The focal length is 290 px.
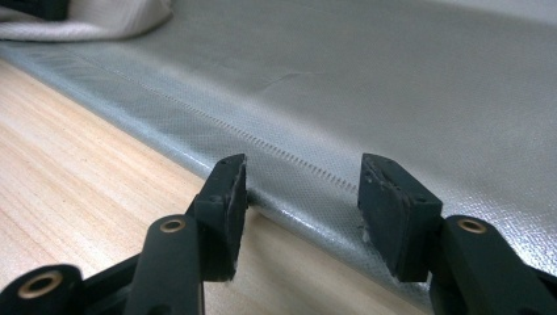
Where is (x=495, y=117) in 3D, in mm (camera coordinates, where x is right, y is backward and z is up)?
(94, -122, 17)

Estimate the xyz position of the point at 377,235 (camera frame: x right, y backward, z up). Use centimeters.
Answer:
(2.8, -7.9, -2.2)

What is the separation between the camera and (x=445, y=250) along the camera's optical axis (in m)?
0.060

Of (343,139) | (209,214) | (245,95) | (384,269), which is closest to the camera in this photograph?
(209,214)

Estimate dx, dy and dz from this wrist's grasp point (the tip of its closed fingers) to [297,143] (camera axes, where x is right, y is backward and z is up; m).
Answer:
(-0.001, -0.006, 0.012)

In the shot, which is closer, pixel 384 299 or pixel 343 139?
pixel 384 299

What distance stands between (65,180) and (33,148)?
33mm

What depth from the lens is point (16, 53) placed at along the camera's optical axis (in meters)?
0.190

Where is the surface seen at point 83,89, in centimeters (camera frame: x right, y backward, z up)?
(-11.3, -16.4, 3.9)

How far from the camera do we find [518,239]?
8.7cm

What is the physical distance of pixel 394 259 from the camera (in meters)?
0.069

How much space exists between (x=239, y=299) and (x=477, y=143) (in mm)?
107

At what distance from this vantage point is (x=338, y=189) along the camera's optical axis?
0.100 metres

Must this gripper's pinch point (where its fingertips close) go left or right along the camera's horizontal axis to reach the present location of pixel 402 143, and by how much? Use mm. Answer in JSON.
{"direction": "right", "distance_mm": 41}

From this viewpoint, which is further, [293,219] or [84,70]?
[84,70]

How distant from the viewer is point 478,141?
4.42 inches

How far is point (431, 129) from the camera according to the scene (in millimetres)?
120

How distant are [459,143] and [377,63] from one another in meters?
0.071

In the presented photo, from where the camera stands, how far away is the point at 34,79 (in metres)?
0.181

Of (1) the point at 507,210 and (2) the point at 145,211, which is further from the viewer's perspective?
(2) the point at 145,211

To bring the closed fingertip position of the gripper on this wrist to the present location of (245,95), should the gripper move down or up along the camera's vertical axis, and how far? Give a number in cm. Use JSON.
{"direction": "up", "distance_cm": 3.9}

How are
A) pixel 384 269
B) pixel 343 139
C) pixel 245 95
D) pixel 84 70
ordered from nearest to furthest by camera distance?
1. pixel 384 269
2. pixel 343 139
3. pixel 245 95
4. pixel 84 70

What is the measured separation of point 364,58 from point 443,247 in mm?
130

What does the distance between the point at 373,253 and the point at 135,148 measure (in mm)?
118

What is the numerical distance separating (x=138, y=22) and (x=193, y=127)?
4.76 inches

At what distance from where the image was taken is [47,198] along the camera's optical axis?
12.6 centimetres

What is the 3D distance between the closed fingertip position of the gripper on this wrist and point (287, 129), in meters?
0.024
